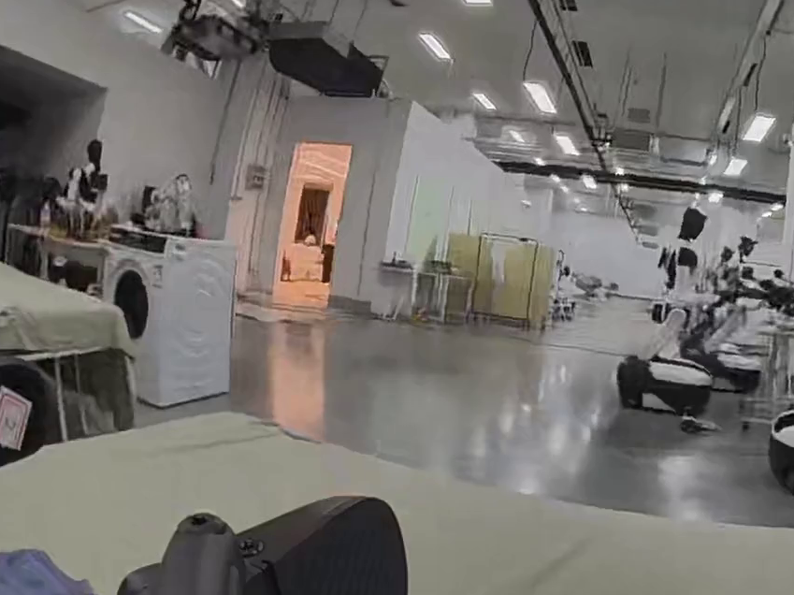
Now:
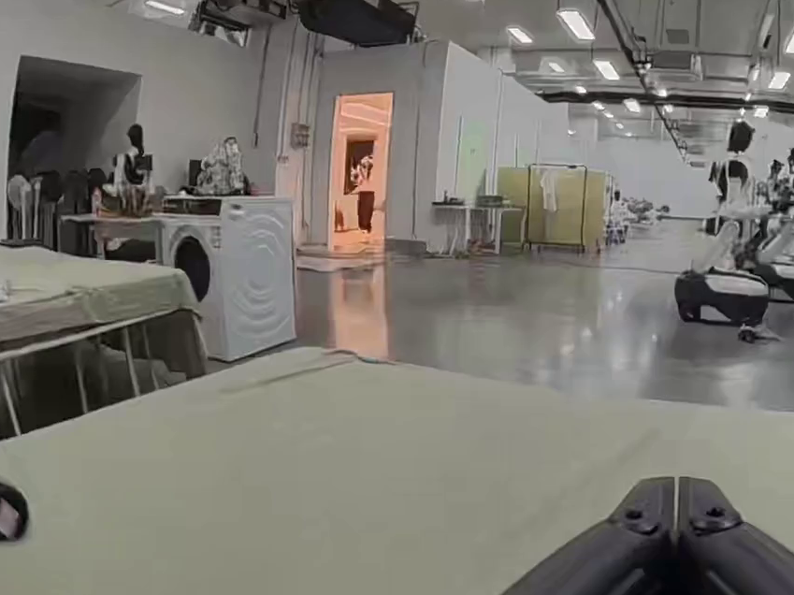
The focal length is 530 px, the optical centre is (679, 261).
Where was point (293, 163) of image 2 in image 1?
[246, 205]
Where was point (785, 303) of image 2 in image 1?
[728, 393]
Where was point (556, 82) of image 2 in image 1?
[516, 152]
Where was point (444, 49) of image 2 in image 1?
[407, 107]
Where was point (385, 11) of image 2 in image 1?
[354, 62]
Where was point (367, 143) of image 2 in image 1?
[321, 193]
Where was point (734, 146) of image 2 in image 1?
[686, 233]
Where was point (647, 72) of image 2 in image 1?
[606, 150]
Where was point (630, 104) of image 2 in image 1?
[587, 180]
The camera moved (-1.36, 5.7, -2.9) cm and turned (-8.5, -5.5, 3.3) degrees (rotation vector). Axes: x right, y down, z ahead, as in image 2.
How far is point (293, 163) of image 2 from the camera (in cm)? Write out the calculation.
Match in image 1: (246, 205)
Lens distortion: too large to triangulate
Estimated depth ~ 631.4 cm
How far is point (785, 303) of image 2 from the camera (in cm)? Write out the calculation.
Match in image 1: (728, 393)
Lens distortion: small
With the camera's turn undone = (728, 393) rotated by (8.5, 5.5, -3.3) degrees = (783, 309)
Shift in y = 309 - 303 = 6 px, too small to triangulate
Estimated depth ~ 486.6 cm
